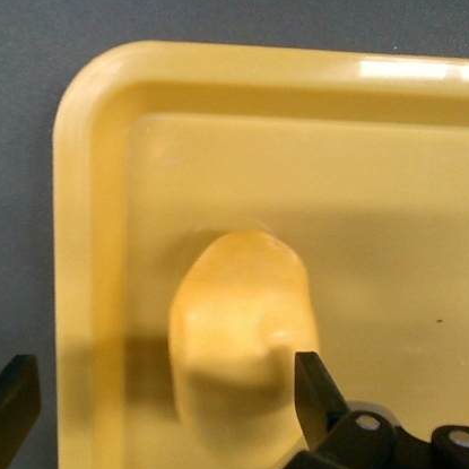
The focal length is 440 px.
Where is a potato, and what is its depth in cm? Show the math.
Location: (240, 336)
Endpoints: (168, 356), (318, 347)
Size in the image = √((318 - 168)² + (356 - 347)²) = 150 px
Actual size ≈ 6.0 cm
Depth = focal length × actual size / size in the image = 440 × 6.0 / 150 = 17.6 cm
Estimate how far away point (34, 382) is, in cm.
14.7
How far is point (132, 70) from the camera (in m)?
0.165
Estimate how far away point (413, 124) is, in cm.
20.0
